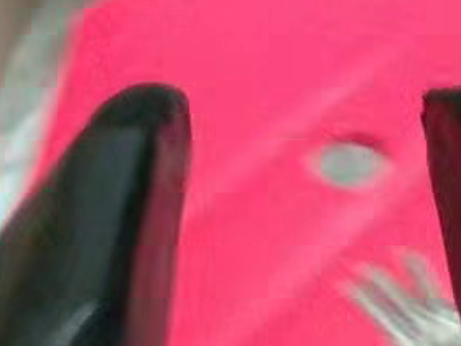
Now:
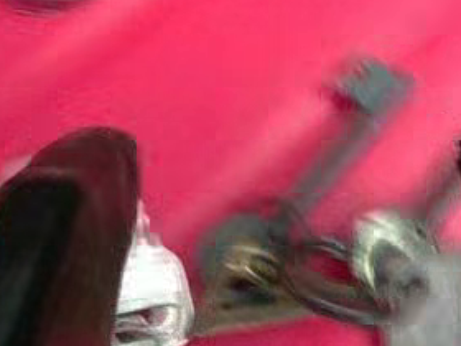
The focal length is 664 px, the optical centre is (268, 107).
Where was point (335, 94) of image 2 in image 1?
out of view
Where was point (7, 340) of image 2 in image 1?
on the gripper
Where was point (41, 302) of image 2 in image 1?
on the gripper
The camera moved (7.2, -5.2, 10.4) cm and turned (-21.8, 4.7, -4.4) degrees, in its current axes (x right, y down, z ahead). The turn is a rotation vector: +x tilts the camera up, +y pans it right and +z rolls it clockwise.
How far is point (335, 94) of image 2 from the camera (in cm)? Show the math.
In image 1: out of view, so can't triangulate
Depth by eye ≈ 15.5 cm
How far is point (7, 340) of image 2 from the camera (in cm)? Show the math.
In image 1: it moves with the camera, so can't triangulate
Depth by eye ≈ 5.6 cm
